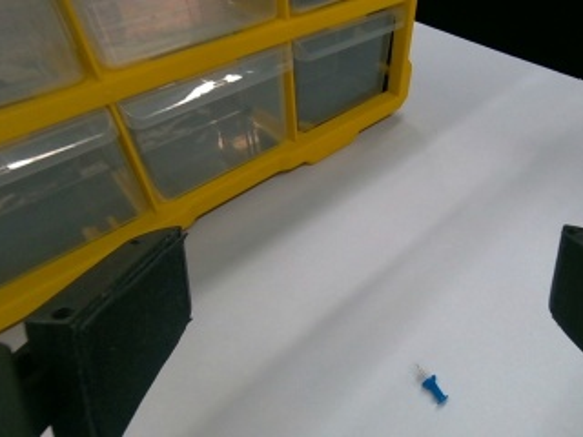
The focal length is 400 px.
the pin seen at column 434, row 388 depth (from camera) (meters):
0.201
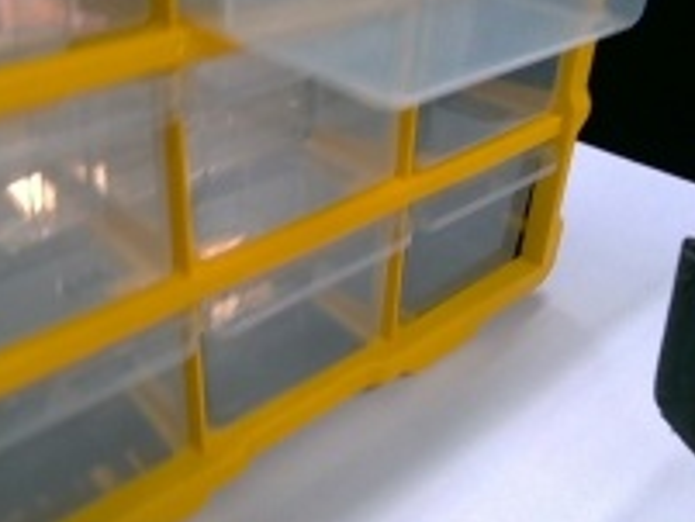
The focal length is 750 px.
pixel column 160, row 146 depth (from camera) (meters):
0.249
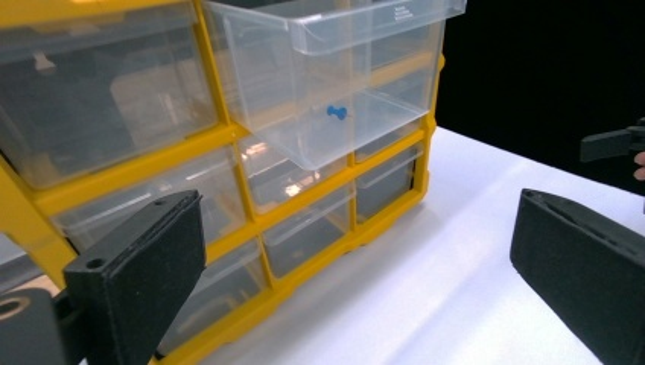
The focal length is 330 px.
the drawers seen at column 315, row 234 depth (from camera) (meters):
0.370
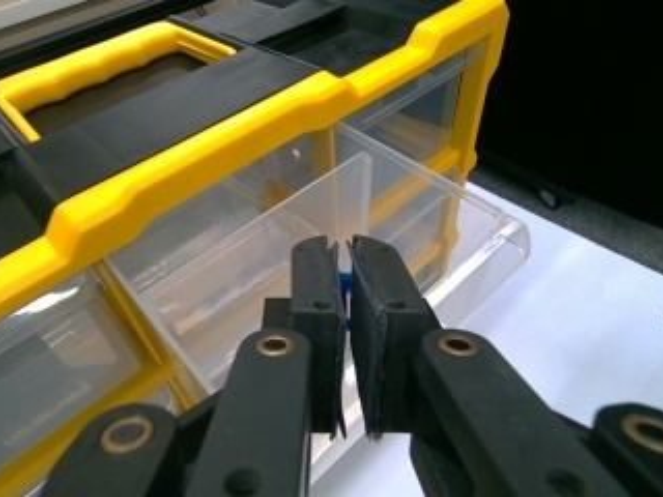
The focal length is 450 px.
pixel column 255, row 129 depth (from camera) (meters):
0.177
